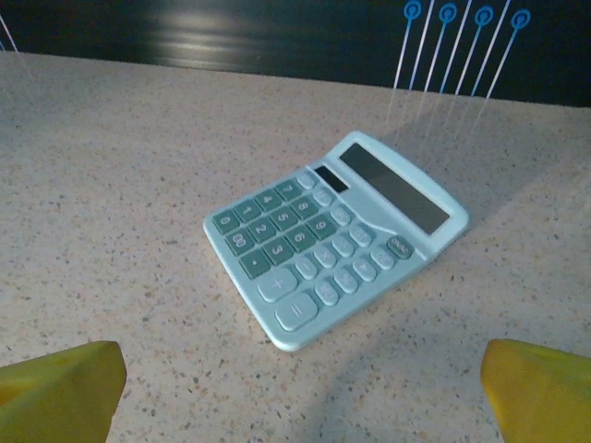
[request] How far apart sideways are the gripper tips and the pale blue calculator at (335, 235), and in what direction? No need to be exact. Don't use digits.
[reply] Two centimetres right.
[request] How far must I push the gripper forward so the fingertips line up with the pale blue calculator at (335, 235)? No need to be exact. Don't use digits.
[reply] Fourteen centimetres.
